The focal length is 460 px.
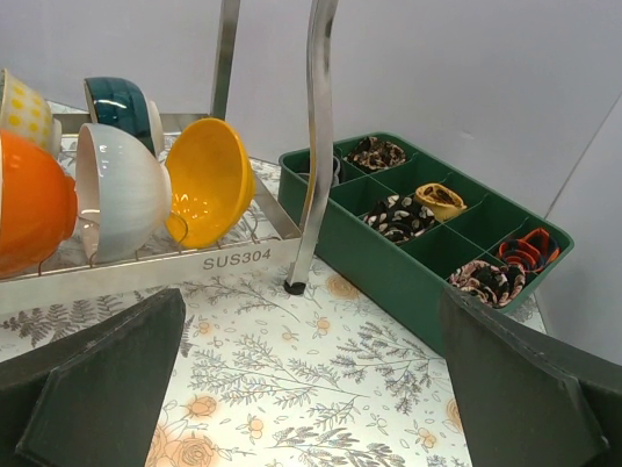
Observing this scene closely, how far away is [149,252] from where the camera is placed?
19.07 inches

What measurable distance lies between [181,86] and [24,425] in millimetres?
701

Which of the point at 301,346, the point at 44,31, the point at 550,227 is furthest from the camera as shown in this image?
the point at 44,31

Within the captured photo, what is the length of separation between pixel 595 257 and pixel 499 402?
0.541 meters

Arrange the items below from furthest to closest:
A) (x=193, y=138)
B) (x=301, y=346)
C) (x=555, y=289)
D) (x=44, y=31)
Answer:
(x=44, y=31) > (x=555, y=289) > (x=193, y=138) > (x=301, y=346)

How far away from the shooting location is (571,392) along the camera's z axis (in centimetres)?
7.1

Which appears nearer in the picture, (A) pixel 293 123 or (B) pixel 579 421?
(B) pixel 579 421

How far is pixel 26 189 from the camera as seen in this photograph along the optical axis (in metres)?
0.327

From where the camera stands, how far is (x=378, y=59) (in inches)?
25.73

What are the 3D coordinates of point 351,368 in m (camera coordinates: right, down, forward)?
(0.037, 0.125, 0.420)

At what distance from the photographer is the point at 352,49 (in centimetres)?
65.3

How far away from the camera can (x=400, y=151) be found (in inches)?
26.09

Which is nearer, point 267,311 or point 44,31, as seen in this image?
point 267,311

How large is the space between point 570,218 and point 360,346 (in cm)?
39.1

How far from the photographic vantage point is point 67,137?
632 millimetres

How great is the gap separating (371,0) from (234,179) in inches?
14.14

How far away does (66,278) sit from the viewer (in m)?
0.338

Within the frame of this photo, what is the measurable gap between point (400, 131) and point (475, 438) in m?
0.631

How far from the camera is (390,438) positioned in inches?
14.63

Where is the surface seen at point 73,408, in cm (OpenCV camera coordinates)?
(-4.3, 3.2, 8.2)

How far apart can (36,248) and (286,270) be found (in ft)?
0.812

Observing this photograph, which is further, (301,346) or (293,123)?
(293,123)

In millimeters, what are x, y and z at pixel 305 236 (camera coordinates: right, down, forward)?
(-5, 3, 444)
